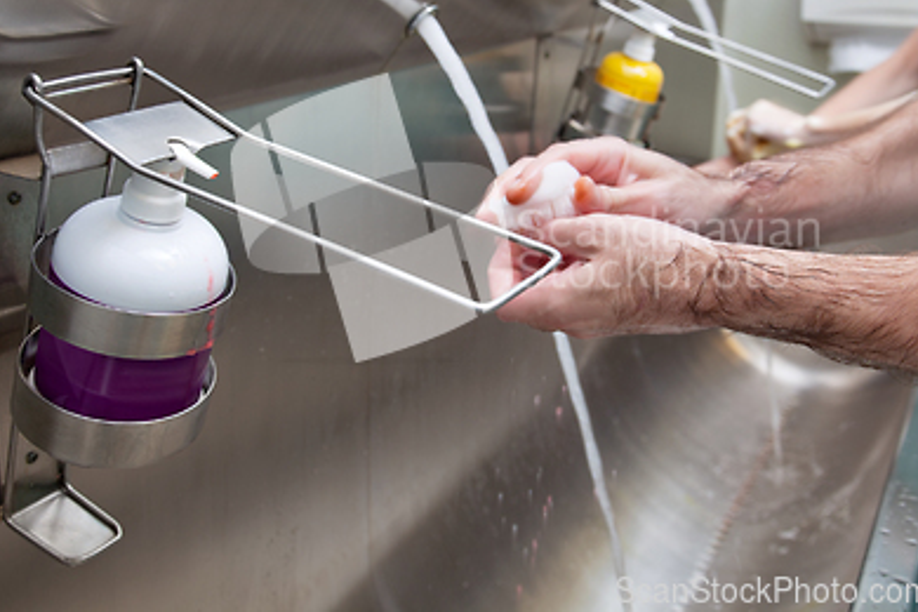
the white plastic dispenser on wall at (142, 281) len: 0.157 m
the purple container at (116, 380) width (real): 0.097 m
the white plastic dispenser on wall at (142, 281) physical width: 0.097 m
